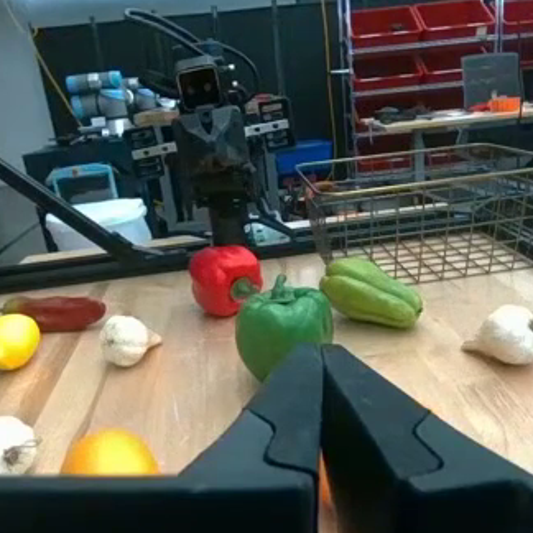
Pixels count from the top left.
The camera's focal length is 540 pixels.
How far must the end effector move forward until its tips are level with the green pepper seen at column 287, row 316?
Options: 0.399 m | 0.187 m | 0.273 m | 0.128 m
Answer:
0.273 m
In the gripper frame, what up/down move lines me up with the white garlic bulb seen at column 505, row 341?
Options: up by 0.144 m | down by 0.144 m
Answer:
down by 0.144 m
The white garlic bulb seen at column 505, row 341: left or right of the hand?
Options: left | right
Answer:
right
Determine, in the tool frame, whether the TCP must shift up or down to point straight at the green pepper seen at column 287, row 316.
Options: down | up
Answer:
down
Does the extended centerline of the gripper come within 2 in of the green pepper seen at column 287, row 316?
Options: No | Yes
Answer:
No
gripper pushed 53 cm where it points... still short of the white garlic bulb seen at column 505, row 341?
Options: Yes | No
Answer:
No
